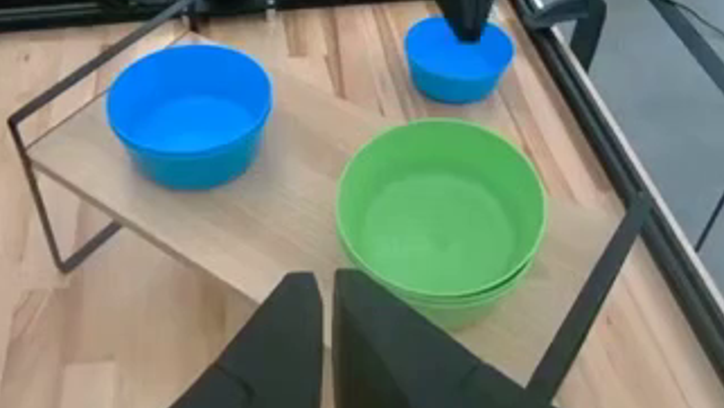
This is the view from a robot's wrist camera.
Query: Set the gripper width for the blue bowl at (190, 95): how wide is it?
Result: around 4.6 inches
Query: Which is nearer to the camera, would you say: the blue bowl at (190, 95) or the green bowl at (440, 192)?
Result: the green bowl
